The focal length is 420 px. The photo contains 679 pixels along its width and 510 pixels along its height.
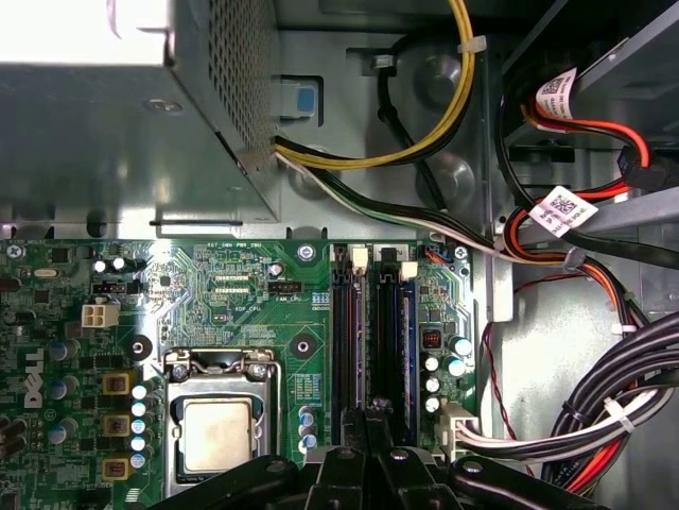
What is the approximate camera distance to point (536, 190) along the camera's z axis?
0.683ft

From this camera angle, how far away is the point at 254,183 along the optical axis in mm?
128

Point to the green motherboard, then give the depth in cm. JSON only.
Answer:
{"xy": [244, 287], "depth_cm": 19.4}

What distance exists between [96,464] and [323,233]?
5.79 inches

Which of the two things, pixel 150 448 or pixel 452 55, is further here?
pixel 452 55

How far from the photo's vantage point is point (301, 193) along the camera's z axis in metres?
0.207

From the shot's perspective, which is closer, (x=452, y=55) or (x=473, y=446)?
(x=473, y=446)

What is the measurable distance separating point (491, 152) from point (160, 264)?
0.169 m

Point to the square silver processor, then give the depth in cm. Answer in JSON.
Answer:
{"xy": [222, 436], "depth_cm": 18.5}

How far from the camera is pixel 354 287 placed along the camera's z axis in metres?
0.192

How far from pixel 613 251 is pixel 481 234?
0.248ft

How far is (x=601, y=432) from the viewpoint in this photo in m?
0.142

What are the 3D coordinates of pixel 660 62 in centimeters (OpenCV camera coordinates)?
(9.8, -6.0, 12.7)

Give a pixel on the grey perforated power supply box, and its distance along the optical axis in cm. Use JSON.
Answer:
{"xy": [118, 116], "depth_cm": 7.2}

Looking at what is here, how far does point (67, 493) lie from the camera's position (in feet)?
0.608

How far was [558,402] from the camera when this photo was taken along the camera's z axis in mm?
215

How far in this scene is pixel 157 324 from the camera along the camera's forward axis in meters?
0.192

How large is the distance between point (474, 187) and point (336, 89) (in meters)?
0.085

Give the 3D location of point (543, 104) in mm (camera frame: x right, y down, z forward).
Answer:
(74, -56, 150)

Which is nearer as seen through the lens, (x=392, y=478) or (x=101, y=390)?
(x=392, y=478)
